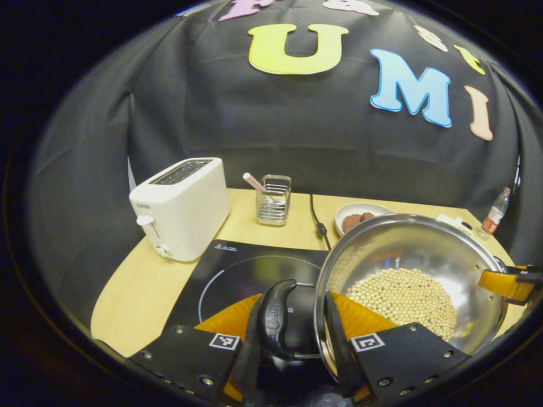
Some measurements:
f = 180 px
Give the depth of the white two-slot toaster relative to the camera. I need it in inches. Answer in JSON.
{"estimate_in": 11.9}

Determine whether the round stainless-steel pot located at x=417, y=265 is positioned farther from the camera than the spot at x=157, y=156. Answer in JSON.
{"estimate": false}

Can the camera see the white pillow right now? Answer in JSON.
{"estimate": false}

